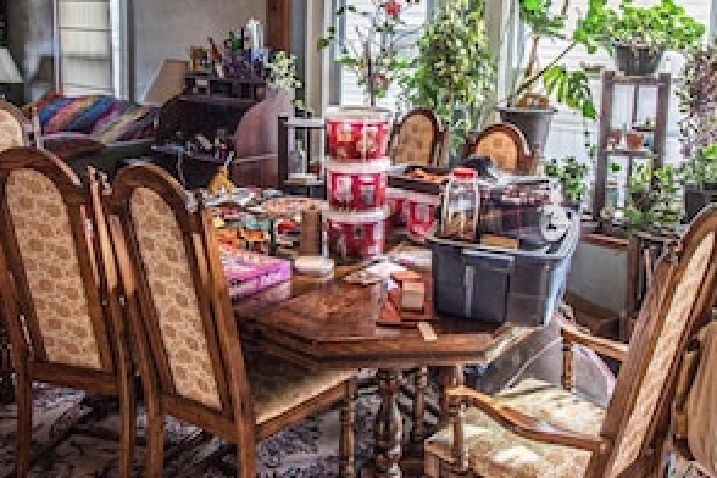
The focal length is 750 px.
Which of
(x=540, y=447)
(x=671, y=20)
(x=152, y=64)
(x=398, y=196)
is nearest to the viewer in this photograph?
(x=540, y=447)

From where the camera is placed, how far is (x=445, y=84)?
402 centimetres

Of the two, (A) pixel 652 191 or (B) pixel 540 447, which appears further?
(A) pixel 652 191

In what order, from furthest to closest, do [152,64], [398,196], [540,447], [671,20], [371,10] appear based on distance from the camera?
[152,64] → [371,10] → [671,20] → [398,196] → [540,447]

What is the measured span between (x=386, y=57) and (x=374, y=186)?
87.3 inches

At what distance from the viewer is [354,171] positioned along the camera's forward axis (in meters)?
2.31

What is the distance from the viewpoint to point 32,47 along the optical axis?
7.29m

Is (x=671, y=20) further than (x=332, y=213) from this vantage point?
Yes

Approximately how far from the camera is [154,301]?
6.80 feet

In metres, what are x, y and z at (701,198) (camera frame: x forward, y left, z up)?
(3.04, -1.44, 0.17)

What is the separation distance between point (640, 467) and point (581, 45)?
2482 millimetres

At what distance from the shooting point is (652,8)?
3.35 m

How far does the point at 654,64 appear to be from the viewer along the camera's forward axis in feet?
10.8

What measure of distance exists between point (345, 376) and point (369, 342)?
447mm

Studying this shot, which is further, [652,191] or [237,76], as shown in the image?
[237,76]

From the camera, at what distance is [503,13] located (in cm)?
423

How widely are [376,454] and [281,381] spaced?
0.35 metres

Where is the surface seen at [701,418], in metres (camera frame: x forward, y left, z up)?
(1.86, -0.85, -0.44)

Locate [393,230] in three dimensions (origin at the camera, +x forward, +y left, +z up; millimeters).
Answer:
(2773, -137, 38)

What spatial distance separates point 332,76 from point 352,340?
341cm

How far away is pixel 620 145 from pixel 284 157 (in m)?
1.75

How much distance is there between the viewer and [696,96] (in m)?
3.10

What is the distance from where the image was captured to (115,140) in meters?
5.39
